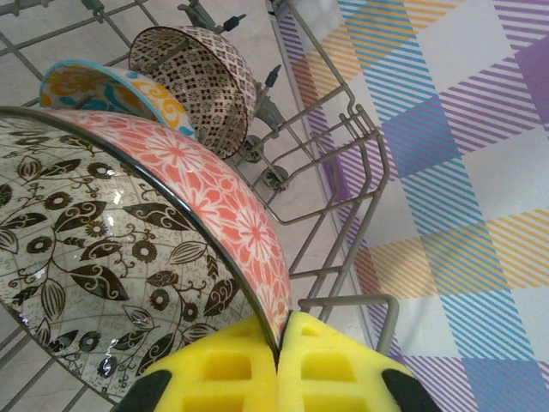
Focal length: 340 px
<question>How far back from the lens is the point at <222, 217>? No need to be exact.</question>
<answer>74 mm</answer>
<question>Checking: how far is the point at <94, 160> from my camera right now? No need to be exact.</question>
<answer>121 mm</answer>
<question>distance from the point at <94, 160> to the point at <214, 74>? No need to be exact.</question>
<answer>207 mm</answer>
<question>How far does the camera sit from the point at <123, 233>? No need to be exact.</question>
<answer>143 mm</answer>
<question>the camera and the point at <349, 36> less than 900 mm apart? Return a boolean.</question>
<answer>true</answer>
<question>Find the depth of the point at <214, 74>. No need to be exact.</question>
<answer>301 mm</answer>
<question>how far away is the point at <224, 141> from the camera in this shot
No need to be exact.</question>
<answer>295 mm</answer>
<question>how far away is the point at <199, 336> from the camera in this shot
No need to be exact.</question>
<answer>137 mm</answer>
